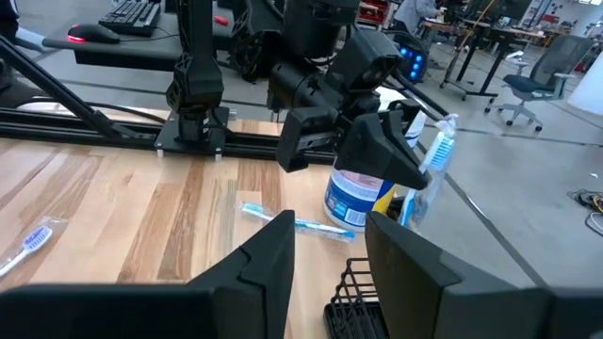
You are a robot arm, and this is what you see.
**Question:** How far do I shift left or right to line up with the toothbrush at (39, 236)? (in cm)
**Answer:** 33.3 cm to the left

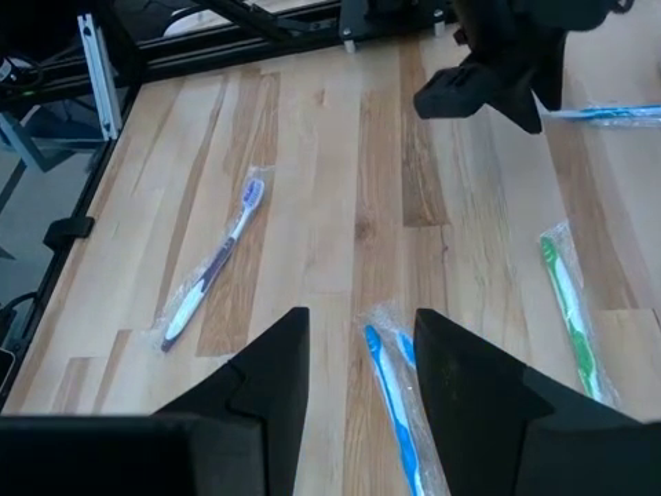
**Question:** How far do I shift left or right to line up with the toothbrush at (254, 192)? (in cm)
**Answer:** 7.7 cm to the left

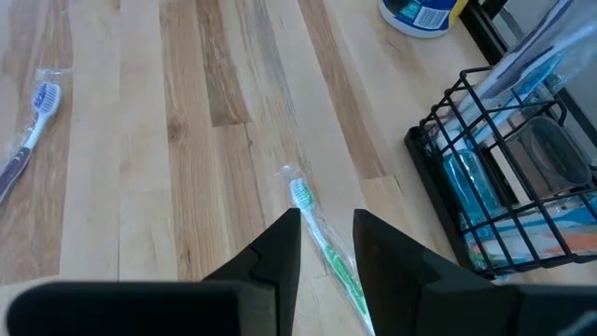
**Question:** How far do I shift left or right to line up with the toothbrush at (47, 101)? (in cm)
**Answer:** 24.5 cm to the left

